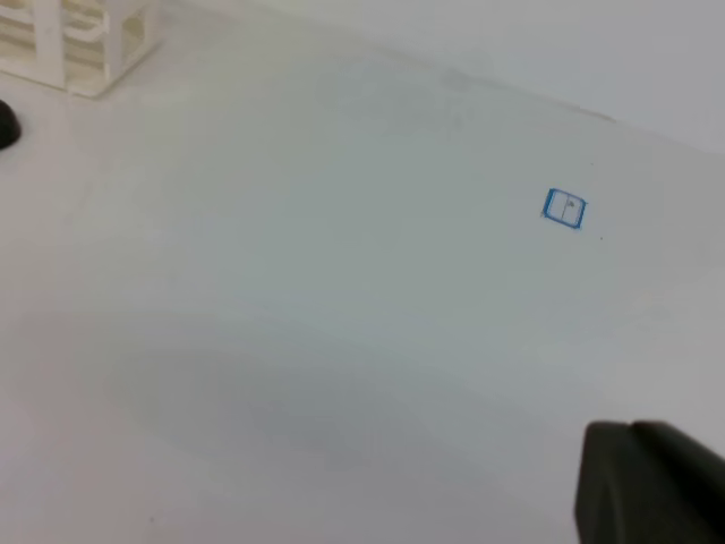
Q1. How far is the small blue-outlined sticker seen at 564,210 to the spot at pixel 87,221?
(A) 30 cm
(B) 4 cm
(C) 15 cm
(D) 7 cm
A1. A

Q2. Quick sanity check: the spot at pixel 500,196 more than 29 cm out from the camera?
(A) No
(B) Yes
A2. B

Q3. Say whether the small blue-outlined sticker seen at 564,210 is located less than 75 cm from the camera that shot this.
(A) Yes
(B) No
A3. A

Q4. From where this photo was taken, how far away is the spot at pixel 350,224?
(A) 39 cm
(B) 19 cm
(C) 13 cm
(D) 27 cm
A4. A

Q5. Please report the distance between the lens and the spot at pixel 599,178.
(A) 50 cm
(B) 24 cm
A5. A

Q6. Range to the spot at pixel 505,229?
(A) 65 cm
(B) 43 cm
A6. B

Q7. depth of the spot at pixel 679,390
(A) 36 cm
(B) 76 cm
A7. A

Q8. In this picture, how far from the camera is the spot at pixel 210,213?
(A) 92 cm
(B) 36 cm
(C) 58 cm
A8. B

